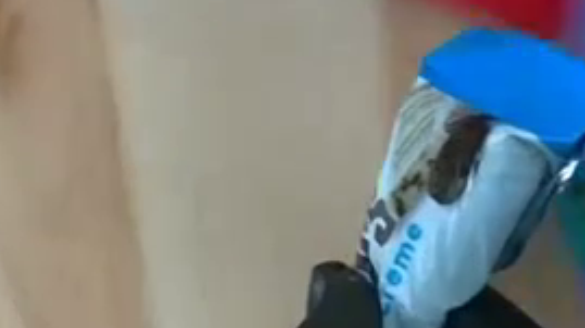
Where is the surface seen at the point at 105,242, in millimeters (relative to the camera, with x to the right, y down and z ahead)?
(-32, 14, 123)

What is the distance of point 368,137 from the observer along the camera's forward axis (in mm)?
118

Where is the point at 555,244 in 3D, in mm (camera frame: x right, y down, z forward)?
(45, 14, 118)

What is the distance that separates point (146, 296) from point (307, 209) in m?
0.032

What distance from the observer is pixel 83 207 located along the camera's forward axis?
0.123m

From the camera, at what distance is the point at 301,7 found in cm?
11.6

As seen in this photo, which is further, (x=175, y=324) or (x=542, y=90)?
(x=175, y=324)

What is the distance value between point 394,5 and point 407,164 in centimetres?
3.4

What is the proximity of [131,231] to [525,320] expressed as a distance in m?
0.068

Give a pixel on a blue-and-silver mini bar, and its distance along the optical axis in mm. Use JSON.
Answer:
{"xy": [451, 192], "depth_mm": 85}

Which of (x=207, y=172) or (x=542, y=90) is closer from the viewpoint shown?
(x=542, y=90)

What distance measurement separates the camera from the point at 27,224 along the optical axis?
124mm

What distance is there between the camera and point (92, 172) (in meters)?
0.122

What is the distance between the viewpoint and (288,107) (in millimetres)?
119

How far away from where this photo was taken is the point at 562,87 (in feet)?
0.281

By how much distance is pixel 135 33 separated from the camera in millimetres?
118

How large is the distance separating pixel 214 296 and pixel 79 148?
3.4 cm

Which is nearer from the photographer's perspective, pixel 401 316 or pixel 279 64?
pixel 401 316
